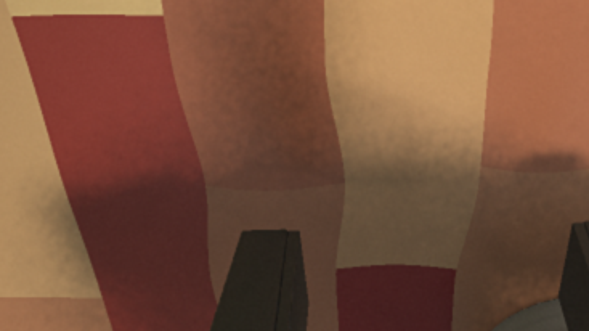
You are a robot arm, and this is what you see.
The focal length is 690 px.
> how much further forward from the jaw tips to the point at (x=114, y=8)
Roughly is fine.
approx. 3 centimetres
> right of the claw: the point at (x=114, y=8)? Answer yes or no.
no
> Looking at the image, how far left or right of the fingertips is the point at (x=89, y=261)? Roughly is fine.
8 centimetres left
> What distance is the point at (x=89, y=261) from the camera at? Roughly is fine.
approx. 17 centimetres
